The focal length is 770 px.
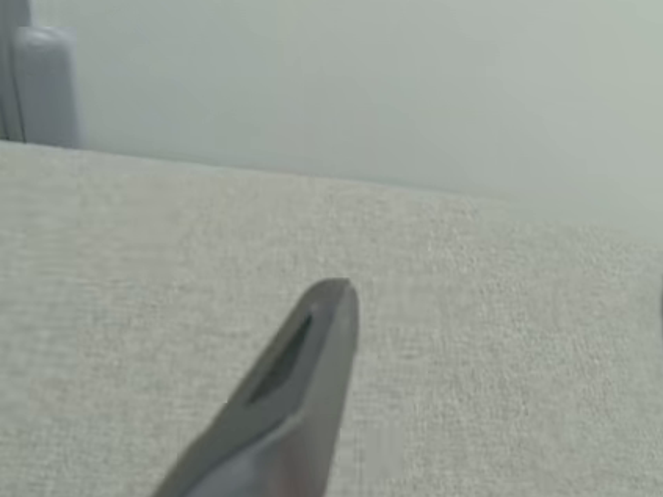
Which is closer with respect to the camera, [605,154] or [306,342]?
[306,342]

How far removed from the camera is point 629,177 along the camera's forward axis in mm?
772

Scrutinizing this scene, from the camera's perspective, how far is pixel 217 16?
64.2cm

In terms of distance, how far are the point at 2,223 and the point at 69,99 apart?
382mm

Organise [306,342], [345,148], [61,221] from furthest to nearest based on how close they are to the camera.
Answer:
[345,148] > [61,221] > [306,342]

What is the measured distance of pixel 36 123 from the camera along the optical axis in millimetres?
717

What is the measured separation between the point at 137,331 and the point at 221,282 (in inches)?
1.65

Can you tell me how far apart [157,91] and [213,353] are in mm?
435

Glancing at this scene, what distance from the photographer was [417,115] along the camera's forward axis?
710 millimetres

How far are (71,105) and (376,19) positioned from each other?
0.27m

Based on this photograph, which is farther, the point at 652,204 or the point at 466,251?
the point at 652,204

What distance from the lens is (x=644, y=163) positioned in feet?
2.48

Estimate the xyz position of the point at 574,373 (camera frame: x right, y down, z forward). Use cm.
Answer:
(11.0, 5.8, 33.8)

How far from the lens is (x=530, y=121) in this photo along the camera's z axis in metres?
0.71

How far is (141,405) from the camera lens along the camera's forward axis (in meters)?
0.29

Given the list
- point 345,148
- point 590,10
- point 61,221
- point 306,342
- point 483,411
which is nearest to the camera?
point 306,342

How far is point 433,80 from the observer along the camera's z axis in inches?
26.94

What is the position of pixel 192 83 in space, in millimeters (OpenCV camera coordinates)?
(-118, -141, 691)

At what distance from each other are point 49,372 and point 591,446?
0.21 meters

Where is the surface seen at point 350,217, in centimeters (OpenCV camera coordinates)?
(1.0, -1.5, 39.0)

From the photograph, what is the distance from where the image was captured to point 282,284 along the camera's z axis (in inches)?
13.64

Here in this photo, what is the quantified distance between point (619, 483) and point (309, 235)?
0.590 ft
